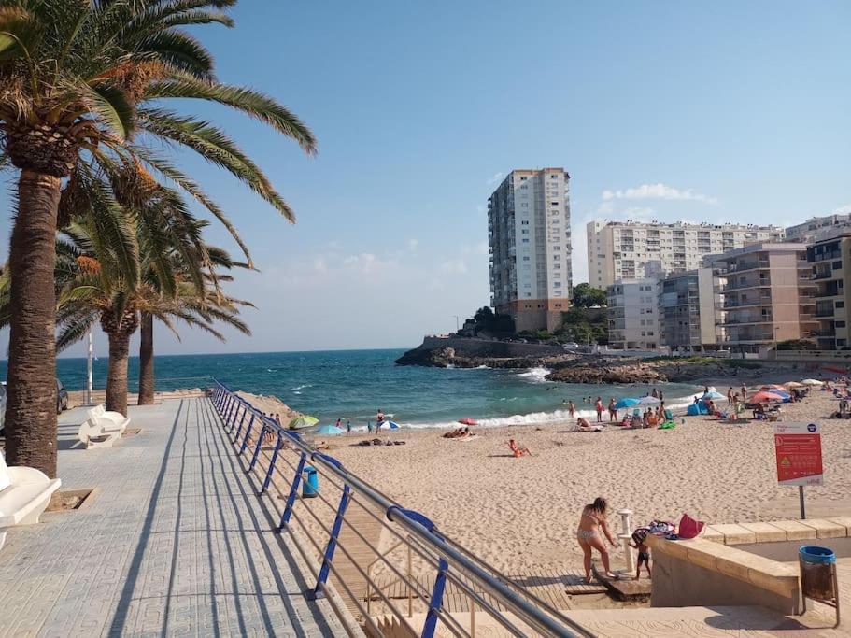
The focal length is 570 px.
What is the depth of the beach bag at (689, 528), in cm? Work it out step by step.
Endpoints: (691, 516), (680, 539)
Actual size ≈ 29.8 cm
Size in the image = √((691 − 680)² + (539 − 516)²) = 25 px
Distance = focal length × actual size / size in the image = 570 × 29.8 / 25 = 679.4 cm
